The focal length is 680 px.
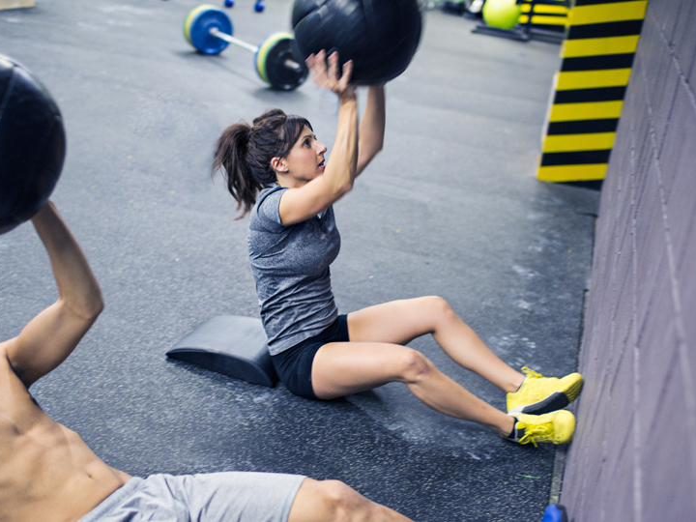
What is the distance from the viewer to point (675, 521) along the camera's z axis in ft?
2.66

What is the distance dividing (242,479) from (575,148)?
394 centimetres

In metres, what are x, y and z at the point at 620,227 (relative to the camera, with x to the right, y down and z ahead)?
(0.92, -0.11, 2.35)

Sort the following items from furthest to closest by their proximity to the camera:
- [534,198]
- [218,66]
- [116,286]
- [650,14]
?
[218,66], [534,198], [650,14], [116,286]

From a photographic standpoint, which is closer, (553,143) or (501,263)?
(501,263)

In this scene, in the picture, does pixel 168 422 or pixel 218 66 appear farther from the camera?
pixel 218 66

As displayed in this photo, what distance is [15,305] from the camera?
2.77m

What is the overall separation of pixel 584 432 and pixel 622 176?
1.35 metres

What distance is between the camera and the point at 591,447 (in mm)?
1677

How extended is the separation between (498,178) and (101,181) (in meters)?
2.66

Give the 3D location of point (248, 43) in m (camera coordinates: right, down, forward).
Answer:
(-1.12, -2.46, 7.71)

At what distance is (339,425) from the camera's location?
7.63 ft

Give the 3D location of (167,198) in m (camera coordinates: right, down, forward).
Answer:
(-1.04, -0.36, 3.89)

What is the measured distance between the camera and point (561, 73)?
4.69 metres

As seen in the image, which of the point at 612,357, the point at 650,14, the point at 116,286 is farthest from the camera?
the point at 650,14

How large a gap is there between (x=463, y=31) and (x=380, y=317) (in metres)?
9.06

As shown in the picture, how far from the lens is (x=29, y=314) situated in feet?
8.90

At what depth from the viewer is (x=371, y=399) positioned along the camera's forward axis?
249 centimetres

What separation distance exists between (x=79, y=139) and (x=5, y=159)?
3.52 metres

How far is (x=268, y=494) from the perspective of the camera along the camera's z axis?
4.99 feet

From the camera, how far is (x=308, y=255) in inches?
86.2

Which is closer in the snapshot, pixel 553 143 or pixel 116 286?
pixel 116 286

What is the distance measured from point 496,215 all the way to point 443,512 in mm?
2523
